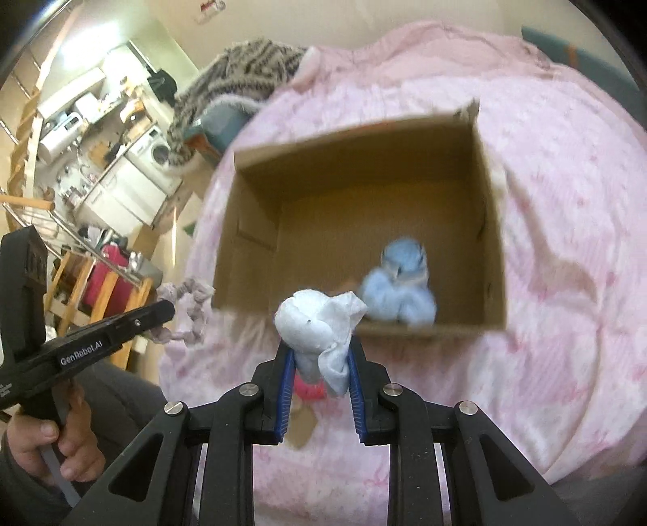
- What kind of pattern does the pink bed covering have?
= A mottled pink-and-white print
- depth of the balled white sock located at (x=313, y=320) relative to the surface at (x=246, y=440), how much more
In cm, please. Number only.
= 4.0
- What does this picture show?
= A black gripper holds a balled-up white cloth item in front of an open cardboard box with a light blue bundle inside, on a pink bedspread, with a kitchen area visible below in the background.
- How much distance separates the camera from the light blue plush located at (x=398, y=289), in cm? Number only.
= 20.8
